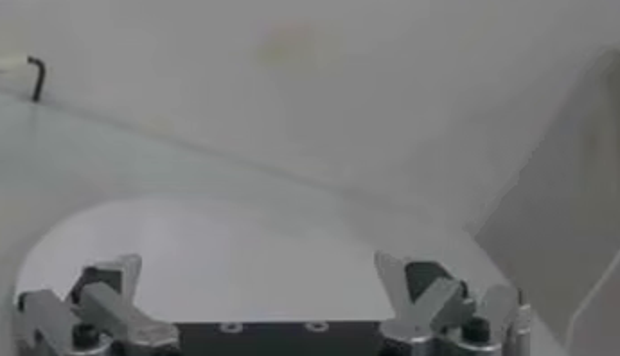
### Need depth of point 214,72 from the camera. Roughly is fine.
67 cm

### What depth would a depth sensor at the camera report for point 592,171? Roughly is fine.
74 cm

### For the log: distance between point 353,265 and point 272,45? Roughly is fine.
29 cm

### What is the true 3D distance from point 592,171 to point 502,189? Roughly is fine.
11 cm

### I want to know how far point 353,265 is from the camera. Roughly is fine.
50 cm

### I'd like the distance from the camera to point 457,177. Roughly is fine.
73 cm

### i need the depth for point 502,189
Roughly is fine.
74 cm

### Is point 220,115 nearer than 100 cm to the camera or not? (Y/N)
Y

